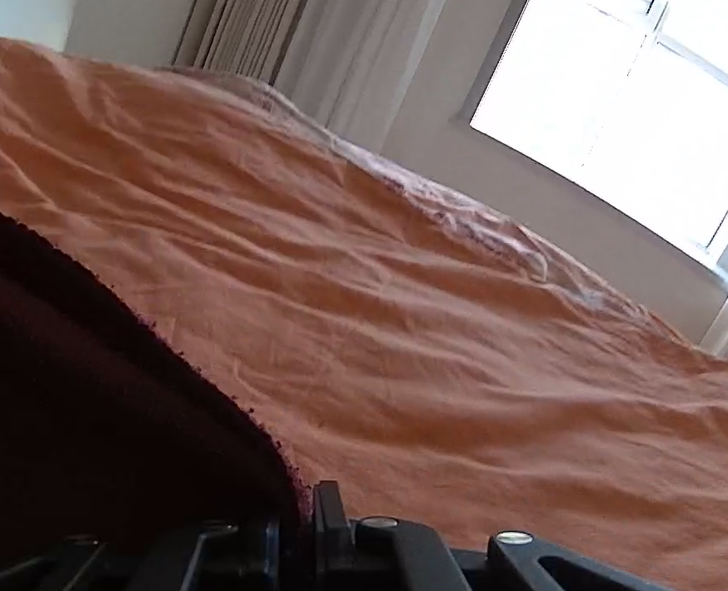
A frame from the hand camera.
- How far is the surface at x=237, y=2 from where the picture was taken in m? A rough figure will do. Use a full sentence.
- The surface at x=237, y=2 sits 2.6 m from the camera.
- How far is the surface at x=146, y=257 from where the picture was taken in m? A rough figure will do. Use a full sentence.
- The surface at x=146, y=257 sits 0.4 m from the camera.
- How far is the surface at x=311, y=337 from where the picture was taken in m? A rough figure will do. Use a full sentence.
- The surface at x=311, y=337 sits 0.4 m from the camera.
- How far is the surface at x=725, y=190 from where the picture was taken in m? A rough figure will do. Use a full sentence.
- The surface at x=725, y=190 sits 2.8 m from the camera.
- How far is the surface at x=597, y=17 from where the picture was taken in m? A rough figure will do. Use a full sentence.
- The surface at x=597, y=17 sits 2.8 m from the camera.
- How far is the surface at x=248, y=331 from where the picture was taken in m? A rough figure will do. Use a full sentence.
- The surface at x=248, y=331 sits 0.4 m from the camera.
- Give me the range from the camera to the surface at x=328, y=108. (in m) A rough figure will do. Use a full sentence.
- The surface at x=328, y=108 sits 2.7 m from the camera.
- What's the straight distance from the surface at x=311, y=337 over to the surface at x=328, y=108 in m? A rough figure will do. Use a full sentence.
- Measured in 3D, the distance from the surface at x=311, y=337 to the surface at x=328, y=108 is 2.4 m.
